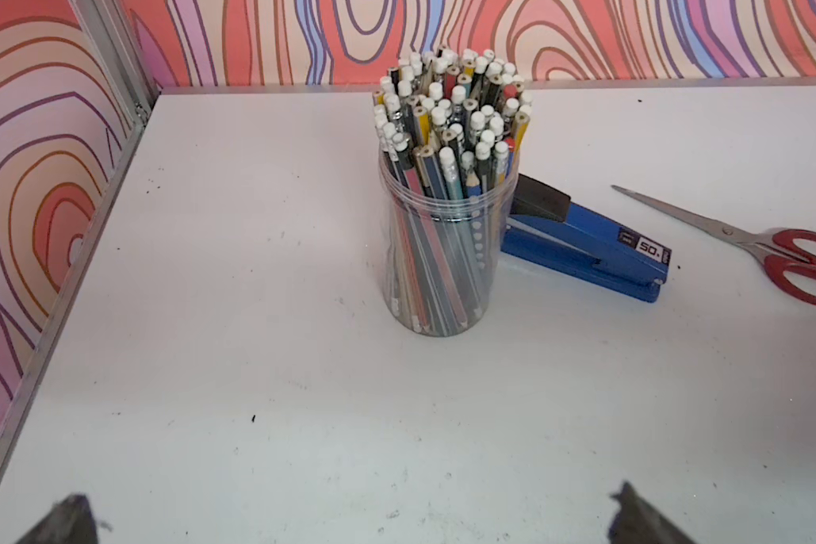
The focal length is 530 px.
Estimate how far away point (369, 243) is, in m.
0.466
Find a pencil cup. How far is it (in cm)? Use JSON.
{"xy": [440, 234], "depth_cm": 32.0}
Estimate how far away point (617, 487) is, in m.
0.339
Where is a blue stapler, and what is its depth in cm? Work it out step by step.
Pixel: (561, 237)
Edge pixels: (575, 276), (597, 214)
Apparent size = √((597 - 575)² + (276 - 214)²) = 66 px
True size ≈ 5.1 cm
Distance = focal length · true size / apparent size = 530 · 5.1 / 66 = 41.0 cm
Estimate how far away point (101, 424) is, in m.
0.390
